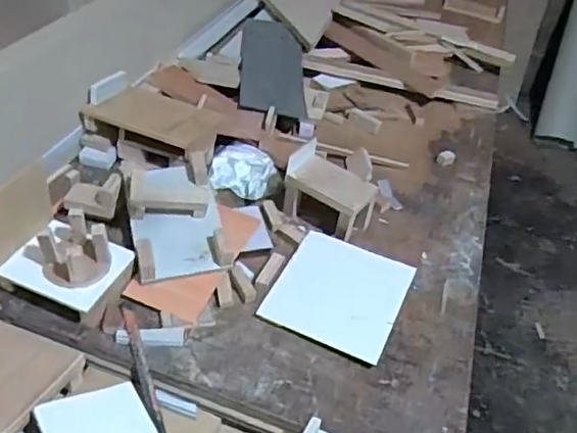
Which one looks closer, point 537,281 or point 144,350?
point 144,350

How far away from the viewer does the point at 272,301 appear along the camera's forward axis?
72.3 cm

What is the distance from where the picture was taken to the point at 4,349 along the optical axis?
2.013ft

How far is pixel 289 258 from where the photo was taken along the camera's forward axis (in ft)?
2.55

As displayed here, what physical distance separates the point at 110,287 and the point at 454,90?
833mm

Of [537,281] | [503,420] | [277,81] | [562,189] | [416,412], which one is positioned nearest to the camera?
[416,412]

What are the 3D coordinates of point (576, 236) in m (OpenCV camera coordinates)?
(1.135, 0.079, 2.257)

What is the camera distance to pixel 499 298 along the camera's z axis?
200.5cm

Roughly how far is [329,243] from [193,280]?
7.88 inches

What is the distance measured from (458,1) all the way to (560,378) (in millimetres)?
1185

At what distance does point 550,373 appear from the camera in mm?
1789

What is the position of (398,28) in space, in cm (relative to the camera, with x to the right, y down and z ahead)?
(24.6, -42.0, 127.6)

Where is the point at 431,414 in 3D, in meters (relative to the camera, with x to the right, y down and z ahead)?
(0.160, 0.221, 0.640)

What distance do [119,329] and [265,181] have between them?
13.09 inches

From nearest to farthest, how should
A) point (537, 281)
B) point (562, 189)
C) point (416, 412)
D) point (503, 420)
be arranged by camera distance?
point (416, 412), point (503, 420), point (537, 281), point (562, 189)

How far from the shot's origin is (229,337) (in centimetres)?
68.0

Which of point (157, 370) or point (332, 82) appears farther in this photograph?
point (332, 82)

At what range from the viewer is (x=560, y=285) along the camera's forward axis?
204.9 centimetres

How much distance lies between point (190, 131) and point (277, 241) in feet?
0.66

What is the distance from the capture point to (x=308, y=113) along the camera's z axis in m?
1.03

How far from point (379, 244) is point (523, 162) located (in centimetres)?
207.3

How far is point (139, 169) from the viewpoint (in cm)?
76.6

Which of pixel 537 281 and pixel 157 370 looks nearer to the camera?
pixel 157 370
